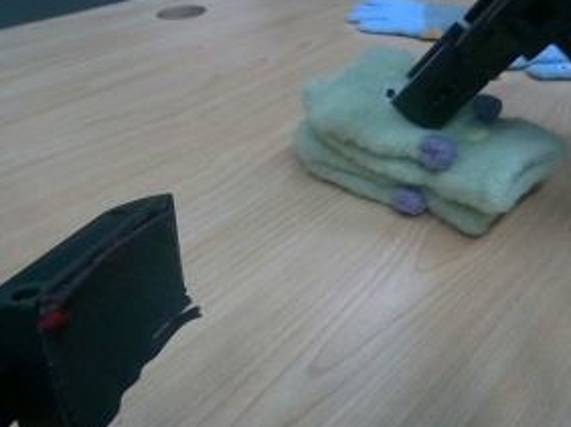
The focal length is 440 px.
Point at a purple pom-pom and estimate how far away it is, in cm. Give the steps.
Position in the image: (436, 146)
Edge pixels: (420, 152), (456, 152)
Size in pixels = 456 - 420 = 36 px
Actual size ~ 1.5 cm
Depth = focal length * actual size / size in pixels = 440 * 1.5 / 36 = 18.3 cm
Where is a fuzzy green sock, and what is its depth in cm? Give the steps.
Position in the image: (458, 173)
Edge pixels: (306, 86), (522, 194)
Size in pixels = sqrt((522 - 306)**2 + (194 - 86)**2) = 241 px
Actual size ~ 11.1 cm
Depth = focal length * actual size / size in pixels = 440 * 11.1 / 241 = 20.3 cm
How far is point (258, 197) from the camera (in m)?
0.216
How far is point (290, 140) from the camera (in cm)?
25.5
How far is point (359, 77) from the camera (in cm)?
21.5
